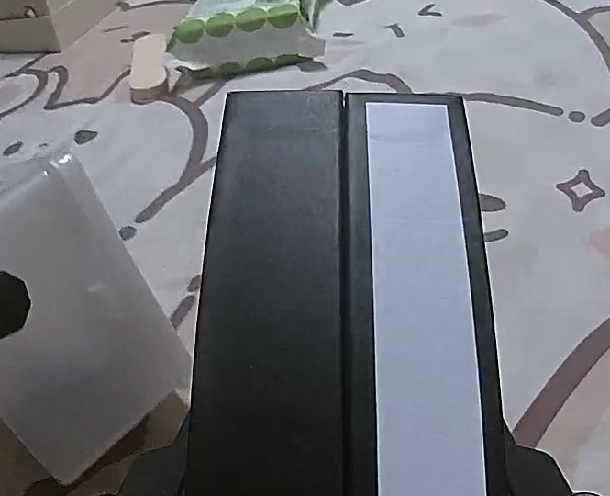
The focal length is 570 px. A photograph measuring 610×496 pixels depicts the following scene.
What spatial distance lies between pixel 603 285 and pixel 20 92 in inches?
22.04

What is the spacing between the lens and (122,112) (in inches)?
17.83

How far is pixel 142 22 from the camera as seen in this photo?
0.610 metres

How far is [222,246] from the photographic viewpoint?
0.106 metres

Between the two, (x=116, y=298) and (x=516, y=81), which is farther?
(x=516, y=81)

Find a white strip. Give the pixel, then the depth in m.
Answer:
[427,341], 0.095 m

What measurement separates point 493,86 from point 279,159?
0.308m

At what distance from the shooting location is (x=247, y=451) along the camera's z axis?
0.285 feet

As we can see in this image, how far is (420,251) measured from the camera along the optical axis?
10.4 cm

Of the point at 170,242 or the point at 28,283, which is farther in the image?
the point at 170,242

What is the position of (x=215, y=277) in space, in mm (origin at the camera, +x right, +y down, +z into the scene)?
(-16, 5, 102)

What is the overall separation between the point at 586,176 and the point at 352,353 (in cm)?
25.6

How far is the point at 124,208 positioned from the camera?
350 millimetres

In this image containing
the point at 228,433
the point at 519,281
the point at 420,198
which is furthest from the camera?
the point at 519,281

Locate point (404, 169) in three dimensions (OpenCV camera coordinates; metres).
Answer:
(0.020, -0.016, 0.114)

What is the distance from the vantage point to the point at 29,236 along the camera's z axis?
0.163 meters

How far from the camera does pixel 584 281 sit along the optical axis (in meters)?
0.240

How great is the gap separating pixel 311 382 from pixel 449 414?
0.024 meters
